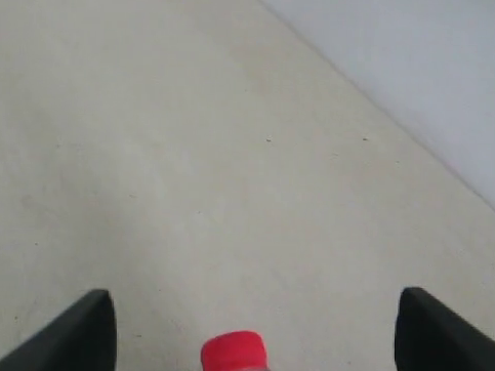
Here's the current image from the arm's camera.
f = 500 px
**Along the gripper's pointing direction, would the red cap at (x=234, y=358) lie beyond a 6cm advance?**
Yes

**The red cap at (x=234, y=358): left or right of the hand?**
Left

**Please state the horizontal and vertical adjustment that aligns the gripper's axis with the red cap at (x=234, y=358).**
1.2cm to the left and 8.9cm down

